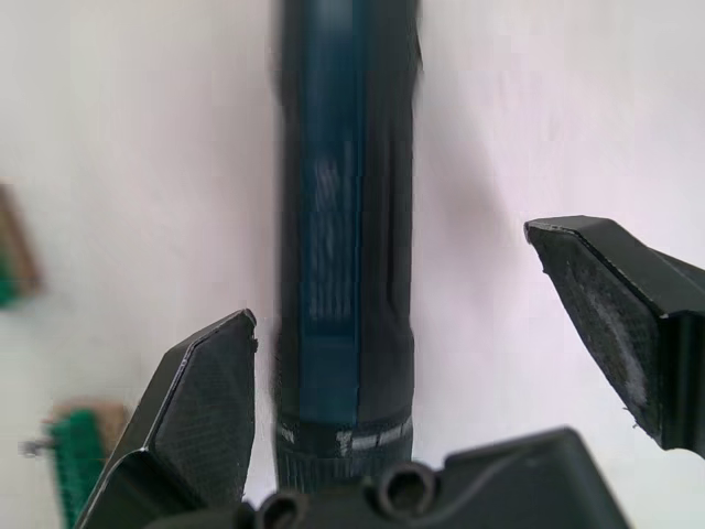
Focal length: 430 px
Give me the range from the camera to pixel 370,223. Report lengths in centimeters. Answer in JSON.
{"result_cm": 9.5}
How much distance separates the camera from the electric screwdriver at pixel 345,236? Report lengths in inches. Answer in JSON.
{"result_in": 3.7}
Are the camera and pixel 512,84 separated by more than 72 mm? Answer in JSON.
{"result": true}
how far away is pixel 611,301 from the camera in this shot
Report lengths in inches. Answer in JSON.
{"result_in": 2.8}
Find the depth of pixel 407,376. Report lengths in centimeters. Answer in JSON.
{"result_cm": 10.4}
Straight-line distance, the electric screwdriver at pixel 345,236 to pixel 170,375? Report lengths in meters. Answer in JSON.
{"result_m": 0.044}
